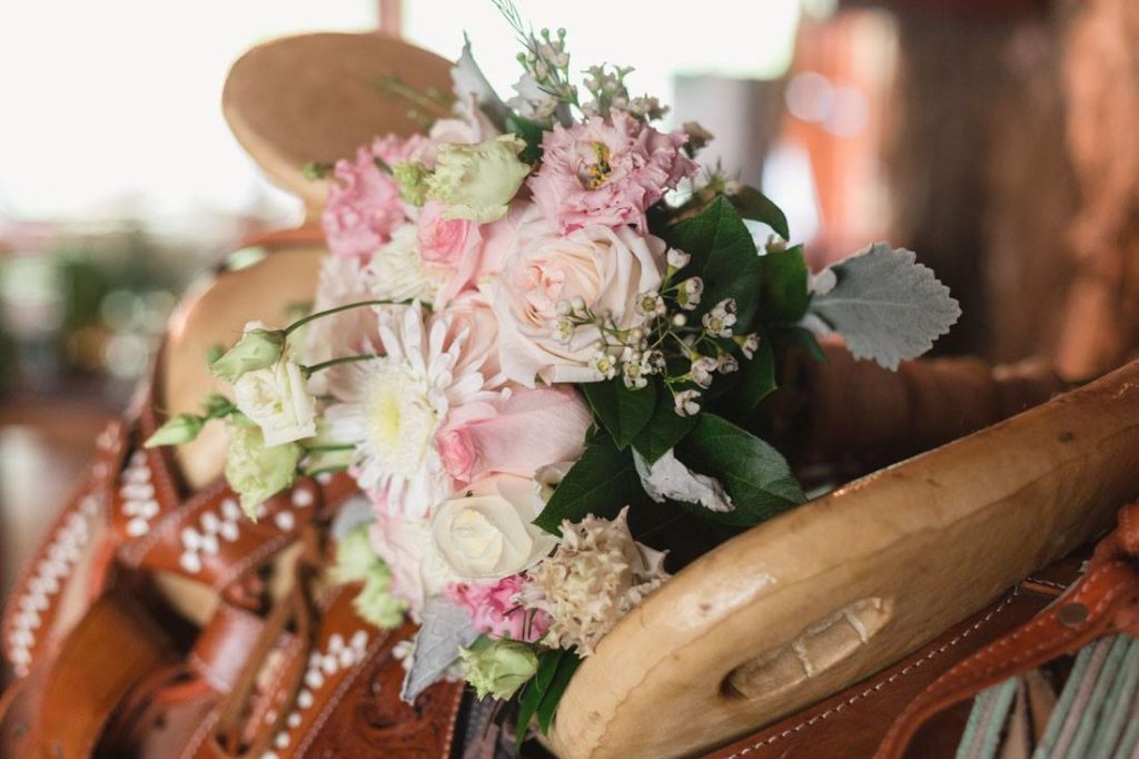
camera range to the white rose at [565, 281]: 56 cm
pixel [142, 538] depth value: 76 cm
distance from camera to the small white flower cluster at [663, 337]: 57 cm
true distance the small white flower cluster at [663, 337] to the pink carnation at [607, 173]: 7 cm
estimated depth of the pink carnation at [607, 173]: 58 cm
